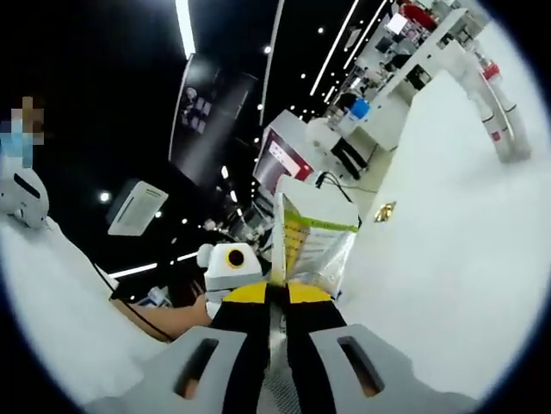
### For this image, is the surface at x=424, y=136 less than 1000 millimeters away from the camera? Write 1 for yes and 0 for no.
1

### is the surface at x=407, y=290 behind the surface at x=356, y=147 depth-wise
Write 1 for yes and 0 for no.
0

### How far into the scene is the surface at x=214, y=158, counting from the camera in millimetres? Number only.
744

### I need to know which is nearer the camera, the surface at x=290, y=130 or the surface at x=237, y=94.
surface at x=237, y=94

